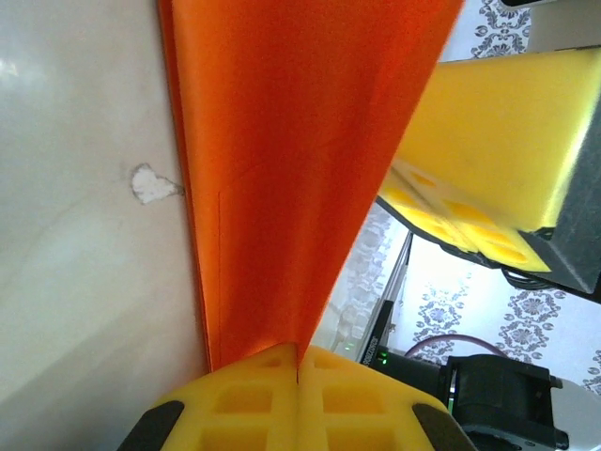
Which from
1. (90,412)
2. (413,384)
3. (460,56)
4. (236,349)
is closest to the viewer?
(90,412)

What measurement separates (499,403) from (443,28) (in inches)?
12.53

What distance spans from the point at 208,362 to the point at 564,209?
0.260ft

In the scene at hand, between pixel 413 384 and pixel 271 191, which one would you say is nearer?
pixel 271 191

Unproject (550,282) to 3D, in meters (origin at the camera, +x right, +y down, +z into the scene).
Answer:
(0.070, 0.015, 0.099)

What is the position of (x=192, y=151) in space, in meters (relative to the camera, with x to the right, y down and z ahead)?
(-0.016, -0.012, 0.059)

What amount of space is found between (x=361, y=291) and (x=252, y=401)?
0.192 metres

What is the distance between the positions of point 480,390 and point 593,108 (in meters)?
0.298

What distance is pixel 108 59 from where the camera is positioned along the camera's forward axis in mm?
46

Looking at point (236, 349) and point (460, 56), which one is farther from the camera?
point (460, 56)

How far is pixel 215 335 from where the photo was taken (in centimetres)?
8.0

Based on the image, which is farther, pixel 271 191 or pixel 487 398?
pixel 487 398

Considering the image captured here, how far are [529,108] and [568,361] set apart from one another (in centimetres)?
68.9

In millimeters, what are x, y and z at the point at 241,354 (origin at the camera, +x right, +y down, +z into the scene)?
(-13, 30, 89)

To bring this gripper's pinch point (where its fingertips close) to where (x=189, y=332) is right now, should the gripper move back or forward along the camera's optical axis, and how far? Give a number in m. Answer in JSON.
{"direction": "back", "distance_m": 0.020}

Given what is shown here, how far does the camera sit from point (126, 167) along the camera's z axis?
52 mm

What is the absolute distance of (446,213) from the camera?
0.287 feet

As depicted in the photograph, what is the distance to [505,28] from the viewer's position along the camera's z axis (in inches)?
18.38

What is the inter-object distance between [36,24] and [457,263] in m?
0.641

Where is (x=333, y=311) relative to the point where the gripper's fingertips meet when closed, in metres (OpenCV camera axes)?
(0.019, 0.008, 0.096)

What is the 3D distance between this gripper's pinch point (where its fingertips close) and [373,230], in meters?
0.174

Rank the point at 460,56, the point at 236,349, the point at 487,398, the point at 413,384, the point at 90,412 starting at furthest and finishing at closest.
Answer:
the point at 460,56 > the point at 413,384 > the point at 487,398 > the point at 236,349 > the point at 90,412

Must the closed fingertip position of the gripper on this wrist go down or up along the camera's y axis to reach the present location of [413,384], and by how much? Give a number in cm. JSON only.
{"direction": "down", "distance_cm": 10.4}

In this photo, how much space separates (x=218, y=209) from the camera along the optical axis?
2.69 inches

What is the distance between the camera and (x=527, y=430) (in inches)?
10.71

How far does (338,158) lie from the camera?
0.071 meters

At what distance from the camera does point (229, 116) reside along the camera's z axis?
0.200ft
